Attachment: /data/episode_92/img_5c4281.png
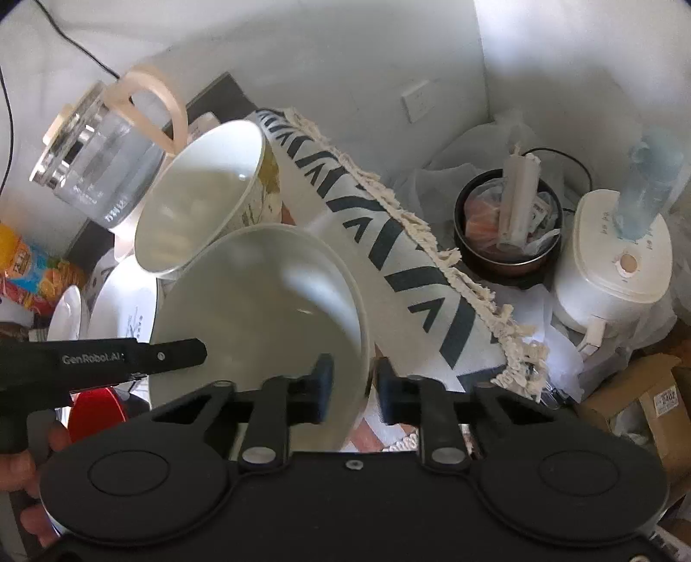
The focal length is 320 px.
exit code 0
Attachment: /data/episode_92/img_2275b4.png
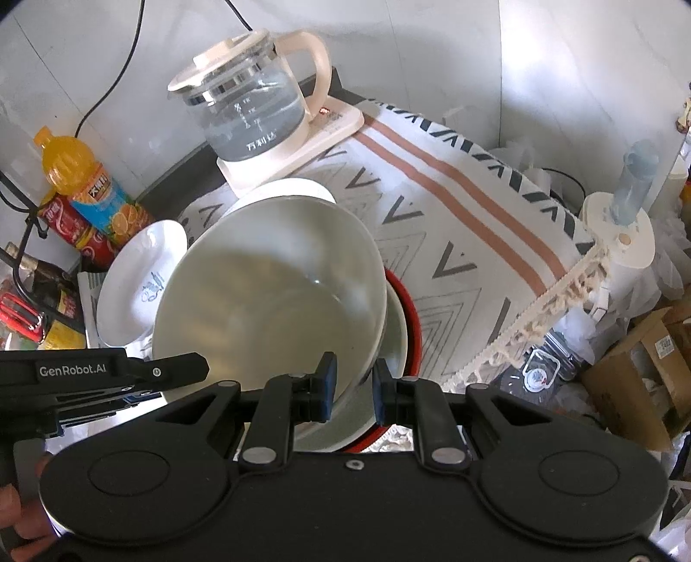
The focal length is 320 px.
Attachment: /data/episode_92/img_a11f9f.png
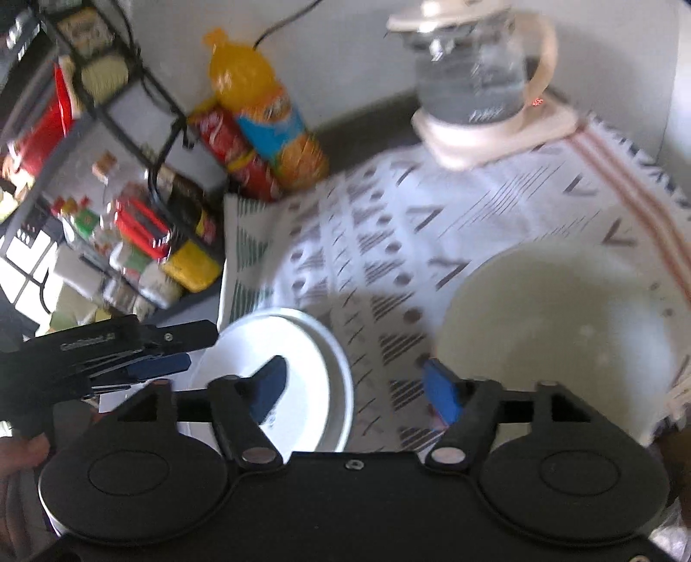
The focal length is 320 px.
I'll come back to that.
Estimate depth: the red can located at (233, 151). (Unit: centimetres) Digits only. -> 42.8
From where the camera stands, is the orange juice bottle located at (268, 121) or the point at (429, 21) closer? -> point at (429, 21)
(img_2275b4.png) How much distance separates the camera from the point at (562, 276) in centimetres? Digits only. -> 27.6
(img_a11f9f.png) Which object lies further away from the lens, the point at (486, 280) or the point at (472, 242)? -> point at (472, 242)
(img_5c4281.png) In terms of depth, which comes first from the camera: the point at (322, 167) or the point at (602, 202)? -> point at (322, 167)
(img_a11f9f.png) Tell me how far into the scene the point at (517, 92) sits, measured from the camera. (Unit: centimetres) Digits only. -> 30.5
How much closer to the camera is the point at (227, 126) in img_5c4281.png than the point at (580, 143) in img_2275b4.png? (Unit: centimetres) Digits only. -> 44.1
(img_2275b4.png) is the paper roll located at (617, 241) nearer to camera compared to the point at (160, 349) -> No
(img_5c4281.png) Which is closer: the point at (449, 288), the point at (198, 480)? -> point at (198, 480)
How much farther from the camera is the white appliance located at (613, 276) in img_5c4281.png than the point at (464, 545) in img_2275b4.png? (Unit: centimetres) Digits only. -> 34.0
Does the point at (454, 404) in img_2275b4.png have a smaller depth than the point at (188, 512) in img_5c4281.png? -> No
